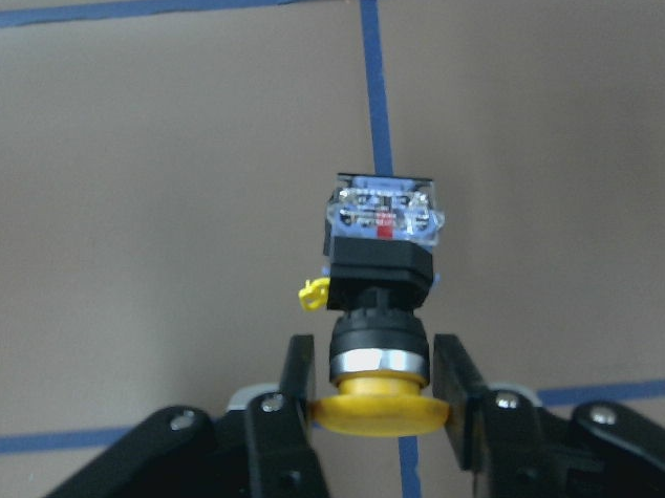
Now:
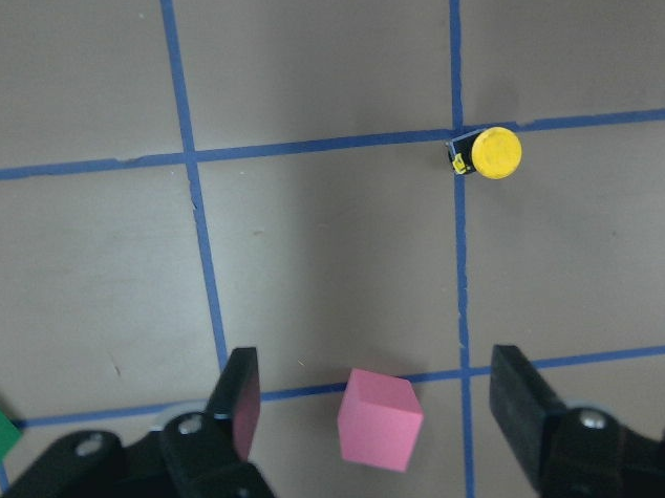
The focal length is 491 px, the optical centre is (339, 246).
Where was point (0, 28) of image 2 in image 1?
out of view
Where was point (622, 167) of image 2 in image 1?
out of view
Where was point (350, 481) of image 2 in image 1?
out of view
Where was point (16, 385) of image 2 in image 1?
out of view
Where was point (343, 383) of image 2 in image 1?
out of view
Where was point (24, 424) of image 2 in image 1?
out of view
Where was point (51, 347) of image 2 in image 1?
out of view
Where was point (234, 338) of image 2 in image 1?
out of view
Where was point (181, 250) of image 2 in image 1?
out of view
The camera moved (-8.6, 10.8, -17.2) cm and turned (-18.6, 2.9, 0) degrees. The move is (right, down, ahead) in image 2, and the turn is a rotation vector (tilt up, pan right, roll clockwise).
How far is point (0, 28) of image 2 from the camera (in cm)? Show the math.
Same point in image 1: out of view, so can't triangulate
Depth by eye ≈ 39.2 cm
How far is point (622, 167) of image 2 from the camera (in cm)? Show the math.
Same point in image 1: out of view, so can't triangulate
Depth by eye ≈ 45.7 cm
